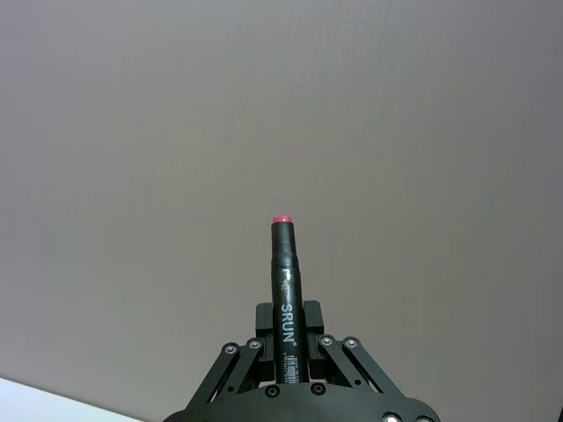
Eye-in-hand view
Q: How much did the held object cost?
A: I can't tell its price from the photo.
Q: Is the point at (116,353) nearer the camera than the point at (448,211), or is it the reverse?
A: point at (448,211)
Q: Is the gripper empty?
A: No, it's holding a black marker-like object.
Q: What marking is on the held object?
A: It has pale lettering that reads "SRUN" on its dark side.
Q: Given the spot at (284,272) and the point at (458,264), return the one closer to the camera.
A: spot at (284,272)
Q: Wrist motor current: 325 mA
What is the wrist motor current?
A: 325 mA
Q: Say the depth of the point at (493,69). I need it in centimeters. Round it. Digits only.
A: 24
